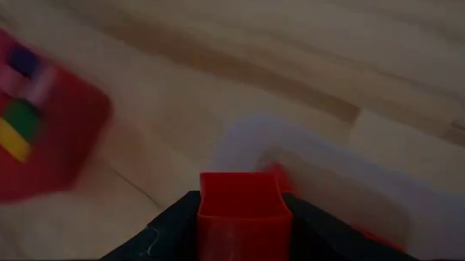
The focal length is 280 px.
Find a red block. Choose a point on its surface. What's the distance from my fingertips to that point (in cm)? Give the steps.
Where the fingertips would meet: pixel (242, 202), depth ≈ 10.9 cm
Red block: pixel (244, 248), depth ≈ 8.3 cm
Forward = object depth - fingertip depth = 8.3 - 10.9 = -2.6 cm
Right of the fingertips ≈ -0.2 cm
Down from the fingertips ≈ 1.0 cm
Total distance = sqrt(forward^2 + right^2 + down^2) = sqrt((-2.6)^2 + (-0.2)^2 + 1.0^2) = 2.8 cm
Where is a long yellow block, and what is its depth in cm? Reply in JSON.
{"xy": [4, 134], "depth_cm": 30.1}
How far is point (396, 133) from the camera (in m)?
0.181
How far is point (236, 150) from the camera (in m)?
0.221
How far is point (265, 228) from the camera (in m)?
0.082
